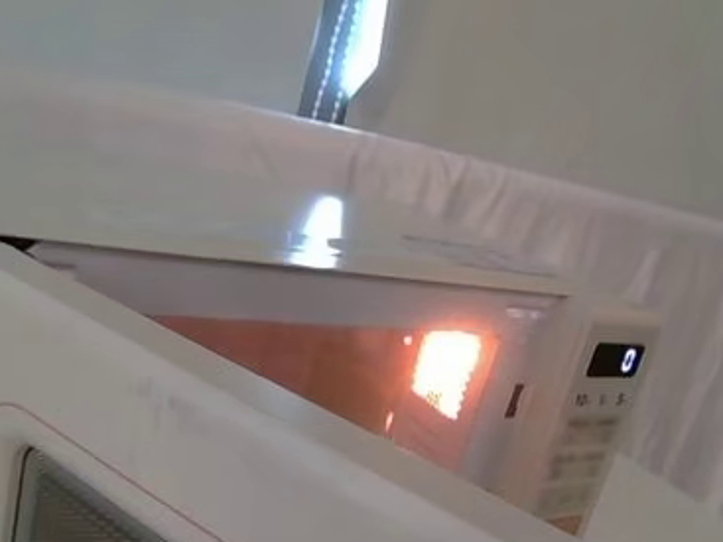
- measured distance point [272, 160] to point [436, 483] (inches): 21.7
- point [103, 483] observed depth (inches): 9.1
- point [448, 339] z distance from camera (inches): 18.8
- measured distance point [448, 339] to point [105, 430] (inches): 11.0
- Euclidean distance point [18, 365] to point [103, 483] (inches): 2.0
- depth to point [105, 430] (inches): 9.0
